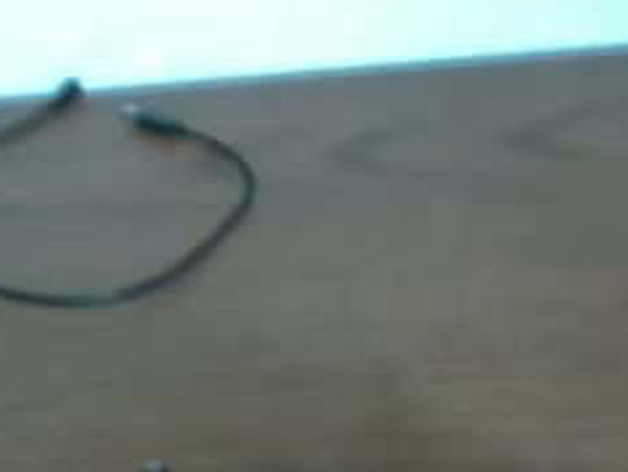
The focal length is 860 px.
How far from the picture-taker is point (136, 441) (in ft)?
1.333

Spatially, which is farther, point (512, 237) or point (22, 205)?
point (22, 205)

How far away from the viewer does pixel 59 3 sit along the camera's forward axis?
0.589 meters

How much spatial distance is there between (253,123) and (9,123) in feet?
0.524

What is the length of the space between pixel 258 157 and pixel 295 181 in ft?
0.117

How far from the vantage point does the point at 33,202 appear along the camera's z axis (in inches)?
21.42

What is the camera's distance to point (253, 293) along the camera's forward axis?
0.466 m

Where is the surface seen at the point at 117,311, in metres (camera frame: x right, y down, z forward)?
(-0.097, 0.039, 0.468)

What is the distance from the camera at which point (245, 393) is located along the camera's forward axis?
41.9 centimetres

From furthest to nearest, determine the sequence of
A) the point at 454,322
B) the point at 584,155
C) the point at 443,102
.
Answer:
the point at 443,102, the point at 584,155, the point at 454,322

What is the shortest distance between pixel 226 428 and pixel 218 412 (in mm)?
10

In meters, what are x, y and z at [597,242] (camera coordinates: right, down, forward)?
(0.159, 0.004, 0.464)

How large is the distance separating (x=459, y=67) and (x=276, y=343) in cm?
27.0

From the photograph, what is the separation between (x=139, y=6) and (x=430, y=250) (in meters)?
0.262

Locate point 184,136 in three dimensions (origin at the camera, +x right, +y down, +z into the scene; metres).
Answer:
(-0.080, -0.064, 0.577)

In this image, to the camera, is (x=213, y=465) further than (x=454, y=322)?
No

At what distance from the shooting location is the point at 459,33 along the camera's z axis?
1.984 feet

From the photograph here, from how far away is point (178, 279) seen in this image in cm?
48.2

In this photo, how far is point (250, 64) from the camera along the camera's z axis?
2.037 feet

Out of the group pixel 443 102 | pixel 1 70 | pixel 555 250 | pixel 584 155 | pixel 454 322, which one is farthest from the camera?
pixel 1 70

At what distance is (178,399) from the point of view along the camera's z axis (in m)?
0.421

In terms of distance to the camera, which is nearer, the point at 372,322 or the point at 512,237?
the point at 372,322

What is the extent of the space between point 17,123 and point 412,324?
31.8cm
